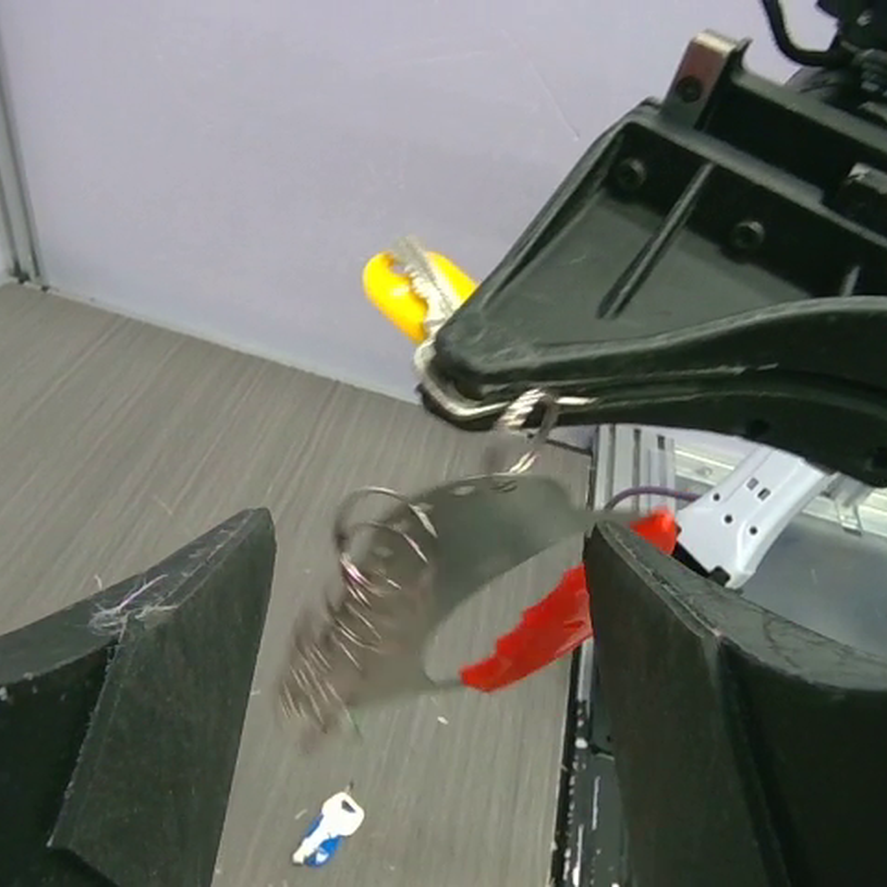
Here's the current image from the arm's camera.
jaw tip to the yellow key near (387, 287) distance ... 0.050 m
